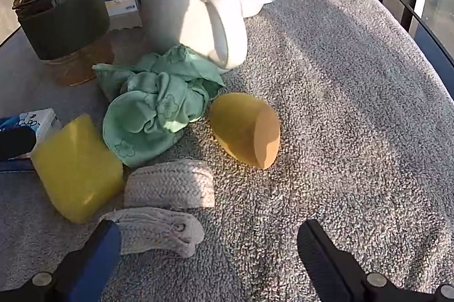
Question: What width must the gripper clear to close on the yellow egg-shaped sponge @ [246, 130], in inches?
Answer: The yellow egg-shaped sponge @ [246, 130]: about 1.9 inches.

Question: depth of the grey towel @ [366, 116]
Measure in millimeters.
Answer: Maybe 192 millimeters.

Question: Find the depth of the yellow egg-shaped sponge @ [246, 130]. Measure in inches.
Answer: That's 6.1 inches.

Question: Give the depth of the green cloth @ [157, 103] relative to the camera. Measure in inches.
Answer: It's about 6.4 inches away.

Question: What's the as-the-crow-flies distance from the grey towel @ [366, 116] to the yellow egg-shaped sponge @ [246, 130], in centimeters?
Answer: 11.0 centimeters or so.

